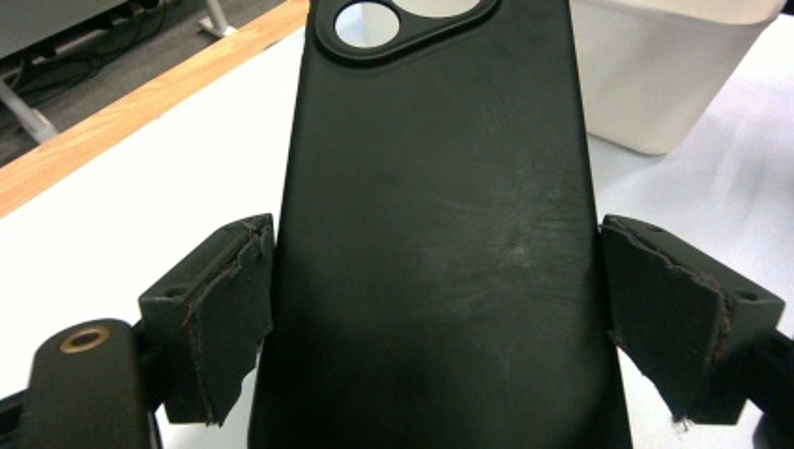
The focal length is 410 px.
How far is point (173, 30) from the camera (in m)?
1.728
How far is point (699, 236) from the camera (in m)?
0.235
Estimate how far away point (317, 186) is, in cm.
8.9
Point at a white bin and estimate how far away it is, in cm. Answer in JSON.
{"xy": [663, 49], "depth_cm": 21.4}
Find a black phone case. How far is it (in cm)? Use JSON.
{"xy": [437, 348], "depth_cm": 7.6}
